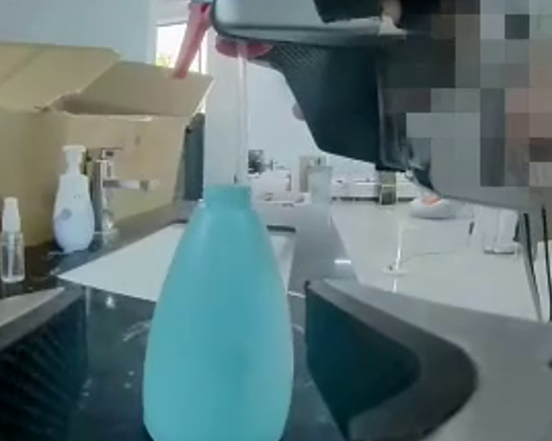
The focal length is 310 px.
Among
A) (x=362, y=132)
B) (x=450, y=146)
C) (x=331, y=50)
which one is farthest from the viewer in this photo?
(x=362, y=132)

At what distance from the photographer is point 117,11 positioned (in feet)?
3.26

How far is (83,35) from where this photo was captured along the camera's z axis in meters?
1.03

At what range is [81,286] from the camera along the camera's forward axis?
1.104ft

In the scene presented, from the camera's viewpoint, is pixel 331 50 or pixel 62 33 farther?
pixel 62 33

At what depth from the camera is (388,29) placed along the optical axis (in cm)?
11.4

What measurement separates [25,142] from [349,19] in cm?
57.3

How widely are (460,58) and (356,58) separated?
0.07 meters

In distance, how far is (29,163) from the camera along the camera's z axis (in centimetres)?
43.7

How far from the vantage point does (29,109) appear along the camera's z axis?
40.5 cm

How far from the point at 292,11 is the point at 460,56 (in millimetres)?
74

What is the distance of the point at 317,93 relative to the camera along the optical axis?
178 millimetres

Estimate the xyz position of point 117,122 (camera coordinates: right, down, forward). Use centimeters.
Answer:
(-32.8, -19.9, 56.7)

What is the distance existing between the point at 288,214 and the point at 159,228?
37.1 cm

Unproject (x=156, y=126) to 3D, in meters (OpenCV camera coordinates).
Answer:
(-0.301, -0.237, 0.725)

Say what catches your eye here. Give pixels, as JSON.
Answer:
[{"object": "bottle", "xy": [220, 329]}]

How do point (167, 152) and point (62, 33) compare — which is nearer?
point (167, 152)

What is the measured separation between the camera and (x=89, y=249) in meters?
0.47
